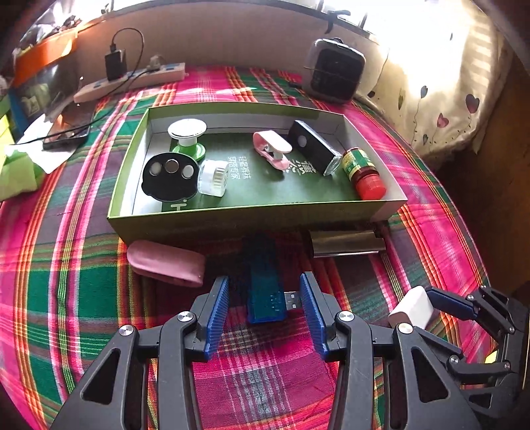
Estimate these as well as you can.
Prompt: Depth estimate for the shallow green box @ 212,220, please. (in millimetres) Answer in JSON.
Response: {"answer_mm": 119}

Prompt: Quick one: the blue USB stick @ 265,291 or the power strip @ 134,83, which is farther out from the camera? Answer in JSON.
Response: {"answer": "power strip"}

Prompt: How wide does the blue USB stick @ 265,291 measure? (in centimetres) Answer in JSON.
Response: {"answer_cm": 2}

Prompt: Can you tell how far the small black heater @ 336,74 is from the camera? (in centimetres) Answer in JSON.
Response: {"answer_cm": 30}

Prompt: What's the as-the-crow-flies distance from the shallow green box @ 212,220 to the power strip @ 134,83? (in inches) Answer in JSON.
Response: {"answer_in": 15}

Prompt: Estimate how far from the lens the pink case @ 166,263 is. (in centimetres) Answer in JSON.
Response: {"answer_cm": 10}

